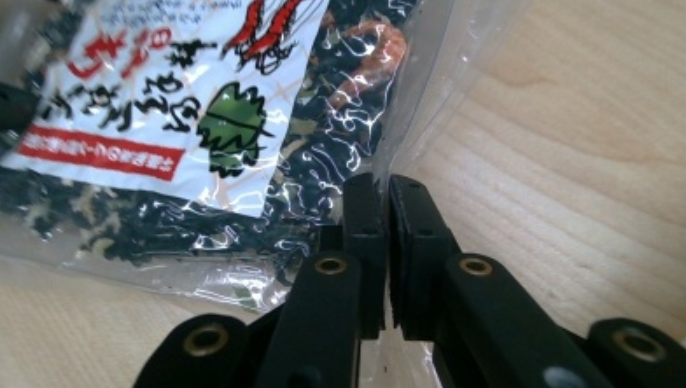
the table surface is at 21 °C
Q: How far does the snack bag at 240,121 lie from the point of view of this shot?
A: 0.141 meters
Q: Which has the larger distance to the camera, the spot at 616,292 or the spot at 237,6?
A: the spot at 237,6
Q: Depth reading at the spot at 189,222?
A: 0.135 meters
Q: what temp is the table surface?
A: The table surface is at 21 °C.
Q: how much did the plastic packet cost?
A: can't tell from the photo
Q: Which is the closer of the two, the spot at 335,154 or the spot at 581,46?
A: the spot at 335,154
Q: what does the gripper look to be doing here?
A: grasping a clear packet by its edge
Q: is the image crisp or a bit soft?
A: a bit soft
